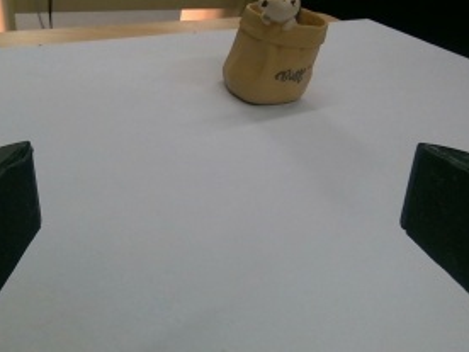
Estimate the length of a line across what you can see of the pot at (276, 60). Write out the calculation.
Real size: about 7.6 cm
Edges: (241, 15), (321, 44)
Size in pixels = sqrt((321 - 241)^2 + (44 - 15)^2) = 85 px
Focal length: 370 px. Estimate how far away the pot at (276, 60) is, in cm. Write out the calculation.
Depth = focal length * real size / size in pixels = 370 * 7.6 / 85 = 33.1 cm
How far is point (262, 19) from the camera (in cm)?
30.5
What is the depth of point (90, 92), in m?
0.32
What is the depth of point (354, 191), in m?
0.27
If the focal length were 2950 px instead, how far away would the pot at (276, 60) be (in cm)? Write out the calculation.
Depth = focal length * real size / size in pixels = 2950 * 7.6 / 85 = 263.8 cm
